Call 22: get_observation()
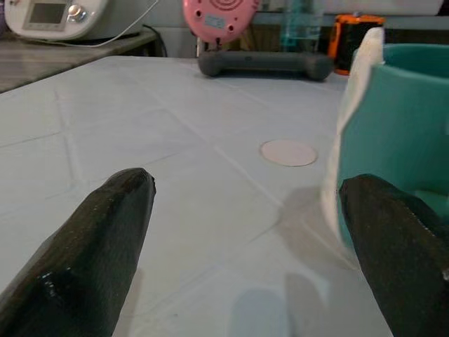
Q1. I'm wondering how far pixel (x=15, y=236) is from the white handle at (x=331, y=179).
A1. The actual distance between the white handle at (x=331, y=179) and pixel (x=15, y=236) is close to 17.3 centimeters.

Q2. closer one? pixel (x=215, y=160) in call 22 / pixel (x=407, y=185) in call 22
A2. Between pixel (x=215, y=160) in call 22 and pixel (x=407, y=185) in call 22, the lens is nearest to pixel (x=407, y=185) in call 22.

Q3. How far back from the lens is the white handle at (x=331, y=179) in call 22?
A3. The camera sees the white handle at (x=331, y=179) in call 22 at a depth of 14.4 centimeters.

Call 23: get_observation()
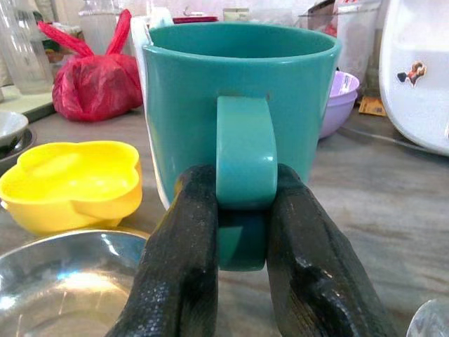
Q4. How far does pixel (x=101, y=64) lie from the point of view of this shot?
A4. Pixel (x=101, y=64) sits 49.4 centimeters from the camera.

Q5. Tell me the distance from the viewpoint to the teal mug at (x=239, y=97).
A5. The camera sees the teal mug at (x=239, y=97) at a depth of 9.0 centimeters.

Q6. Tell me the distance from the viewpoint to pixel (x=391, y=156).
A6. The z-distance from the camera to pixel (x=391, y=156) is 32.8 centimeters.

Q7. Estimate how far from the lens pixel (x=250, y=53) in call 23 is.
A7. The distance between the lens and pixel (x=250, y=53) in call 23 is 16.9 centimeters.

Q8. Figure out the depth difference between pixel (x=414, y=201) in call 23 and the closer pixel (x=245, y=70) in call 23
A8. Pixel (x=414, y=201) in call 23 is farther from the camera than pixel (x=245, y=70) in call 23 by 16.7 centimeters.

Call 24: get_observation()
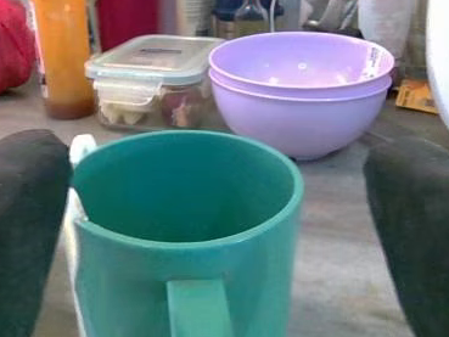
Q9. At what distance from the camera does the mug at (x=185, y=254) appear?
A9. The distance from the camera to the mug at (x=185, y=254) is 13.6 centimeters.

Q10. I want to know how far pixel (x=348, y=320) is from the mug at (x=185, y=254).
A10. The Euclidean distance from pixel (x=348, y=320) to the mug at (x=185, y=254) measures 12.5 centimeters.

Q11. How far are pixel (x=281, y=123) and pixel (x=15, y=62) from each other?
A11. The distance from pixel (x=281, y=123) to pixel (x=15, y=62) is 31.7 centimeters.

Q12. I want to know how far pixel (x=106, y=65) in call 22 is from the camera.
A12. From the look of it, pixel (x=106, y=65) in call 22 is 52.2 centimeters from the camera.

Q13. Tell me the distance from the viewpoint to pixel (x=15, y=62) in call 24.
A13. The range from the camera to pixel (x=15, y=62) in call 24 is 50.2 centimeters.

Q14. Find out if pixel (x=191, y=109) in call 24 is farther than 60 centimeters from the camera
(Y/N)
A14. N.

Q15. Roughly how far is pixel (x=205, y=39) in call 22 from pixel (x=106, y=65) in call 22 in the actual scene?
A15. The actual distance between pixel (x=205, y=39) in call 22 and pixel (x=106, y=65) in call 22 is close to 18.9 centimeters.

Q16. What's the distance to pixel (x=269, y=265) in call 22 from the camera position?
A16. Seen from the camera, pixel (x=269, y=265) in call 22 lies at a depth of 14.3 centimeters.

